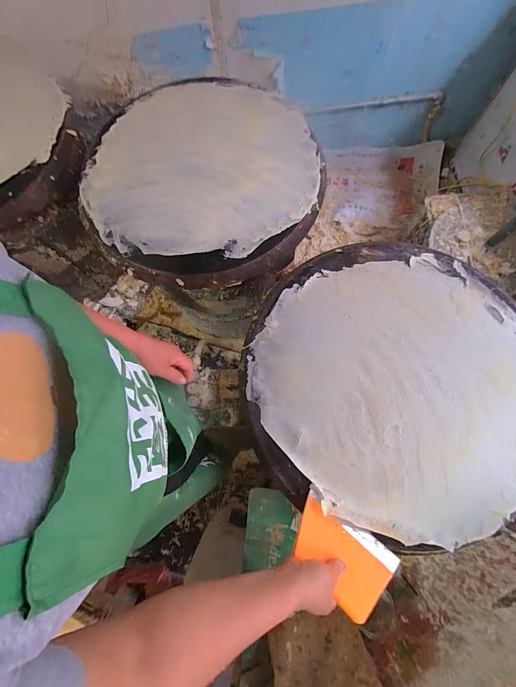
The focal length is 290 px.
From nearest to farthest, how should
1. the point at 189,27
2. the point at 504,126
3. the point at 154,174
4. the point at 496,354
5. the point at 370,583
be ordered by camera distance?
1. the point at 370,583
2. the point at 496,354
3. the point at 154,174
4. the point at 189,27
5. the point at 504,126

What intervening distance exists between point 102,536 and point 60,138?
106.1cm

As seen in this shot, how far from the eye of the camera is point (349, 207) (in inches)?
61.59

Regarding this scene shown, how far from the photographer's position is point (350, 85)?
1.23 m

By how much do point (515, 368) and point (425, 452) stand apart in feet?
0.88

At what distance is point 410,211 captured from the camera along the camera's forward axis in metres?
1.53

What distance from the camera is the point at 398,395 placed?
0.59 meters

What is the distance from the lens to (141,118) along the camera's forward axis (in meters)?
0.81

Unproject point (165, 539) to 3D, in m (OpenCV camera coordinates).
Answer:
(-0.397, 0.839, 1.223)

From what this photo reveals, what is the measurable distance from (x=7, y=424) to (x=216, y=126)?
0.89 m

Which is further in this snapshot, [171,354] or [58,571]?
[171,354]

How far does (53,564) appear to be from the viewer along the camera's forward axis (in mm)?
176

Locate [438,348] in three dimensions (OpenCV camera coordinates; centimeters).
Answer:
(38.4, 1.1, 60.8)

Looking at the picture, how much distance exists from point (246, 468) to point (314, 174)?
114.9 centimetres

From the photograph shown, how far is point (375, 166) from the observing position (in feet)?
5.52

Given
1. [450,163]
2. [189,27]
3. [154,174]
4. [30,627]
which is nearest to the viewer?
[30,627]

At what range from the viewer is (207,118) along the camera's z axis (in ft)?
2.65

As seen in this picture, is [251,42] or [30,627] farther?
[251,42]

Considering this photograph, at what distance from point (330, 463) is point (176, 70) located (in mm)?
1504

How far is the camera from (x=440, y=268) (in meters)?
0.65

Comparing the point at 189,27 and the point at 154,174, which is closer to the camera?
the point at 154,174

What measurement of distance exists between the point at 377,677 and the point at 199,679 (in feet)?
1.57

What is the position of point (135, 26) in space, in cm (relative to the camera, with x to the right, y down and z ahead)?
(-44.4, -114.6, 103.5)
